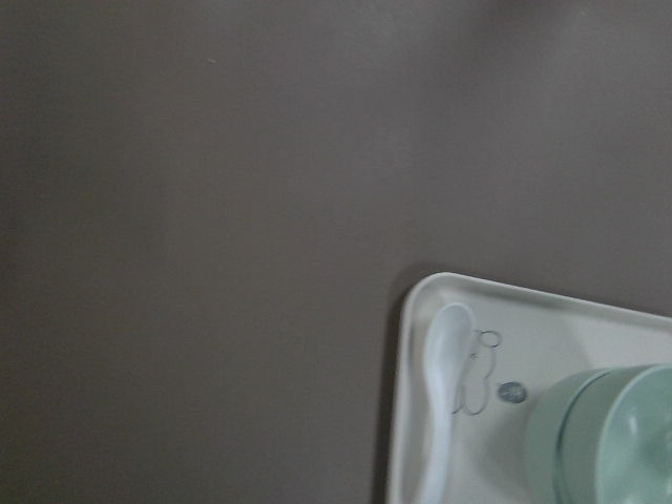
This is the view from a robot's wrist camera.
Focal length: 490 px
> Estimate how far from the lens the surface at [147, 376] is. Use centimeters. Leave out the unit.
27.6
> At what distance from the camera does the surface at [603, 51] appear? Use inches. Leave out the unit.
17.5
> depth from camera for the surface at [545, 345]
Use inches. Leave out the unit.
15.1
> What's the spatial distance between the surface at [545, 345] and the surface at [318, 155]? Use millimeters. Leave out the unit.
231
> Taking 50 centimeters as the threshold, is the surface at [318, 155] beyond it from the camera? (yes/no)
no
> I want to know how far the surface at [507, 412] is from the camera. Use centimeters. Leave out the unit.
36.5
